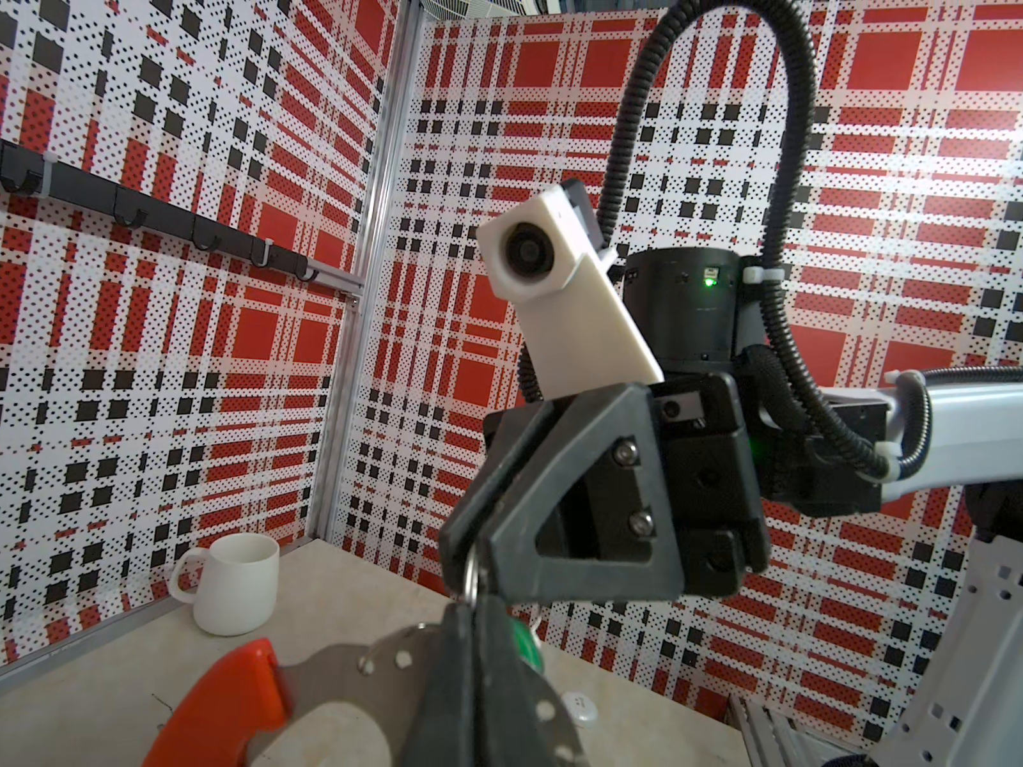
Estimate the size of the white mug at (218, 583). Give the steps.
Physical size: about 14.8 cm
Opposite edges: (168, 581), (277, 586)
Size in the image = sqrt((277 - 168)^2 + (586 - 581)^2) = 109 px
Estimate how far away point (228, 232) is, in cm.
52.4
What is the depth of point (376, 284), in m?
0.836
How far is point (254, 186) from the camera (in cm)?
58.5
